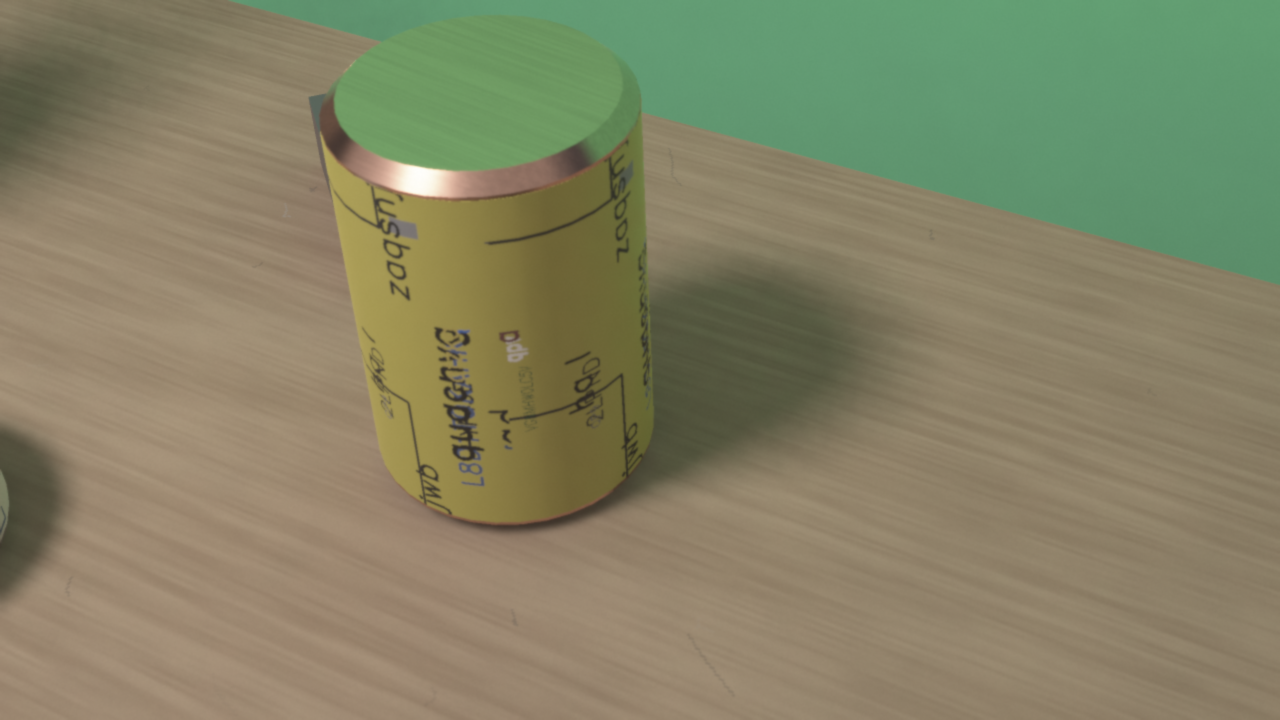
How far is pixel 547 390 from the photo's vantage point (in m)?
0.403

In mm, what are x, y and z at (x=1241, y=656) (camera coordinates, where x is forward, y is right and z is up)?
(396, 140, -69)

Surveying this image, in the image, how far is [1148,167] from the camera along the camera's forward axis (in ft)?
1.975

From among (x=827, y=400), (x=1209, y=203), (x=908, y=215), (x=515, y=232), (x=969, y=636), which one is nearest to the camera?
(x=515, y=232)

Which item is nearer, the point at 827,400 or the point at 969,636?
the point at 969,636

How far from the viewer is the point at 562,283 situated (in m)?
0.384

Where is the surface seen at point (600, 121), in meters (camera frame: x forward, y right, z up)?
(0.376, -0.009, 0.053)

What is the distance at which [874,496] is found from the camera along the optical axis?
0.439 metres

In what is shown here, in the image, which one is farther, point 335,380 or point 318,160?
point 318,160

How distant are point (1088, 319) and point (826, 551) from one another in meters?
0.120

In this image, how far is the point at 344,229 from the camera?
0.392 metres

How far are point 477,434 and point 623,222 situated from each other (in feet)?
0.210

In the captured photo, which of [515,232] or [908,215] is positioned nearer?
[515,232]

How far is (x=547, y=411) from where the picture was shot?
40.7cm

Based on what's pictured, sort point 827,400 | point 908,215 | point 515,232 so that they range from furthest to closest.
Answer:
point 908,215 → point 827,400 → point 515,232

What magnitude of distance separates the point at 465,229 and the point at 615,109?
44mm

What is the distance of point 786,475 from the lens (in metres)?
0.445

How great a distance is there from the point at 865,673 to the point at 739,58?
327 millimetres

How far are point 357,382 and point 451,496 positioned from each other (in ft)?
0.220

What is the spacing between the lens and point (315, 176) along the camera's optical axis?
1.823 feet

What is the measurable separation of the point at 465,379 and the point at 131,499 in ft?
0.361

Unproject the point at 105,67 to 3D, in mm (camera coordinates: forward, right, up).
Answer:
(612, -193, 105)

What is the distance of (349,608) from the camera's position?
41.6cm
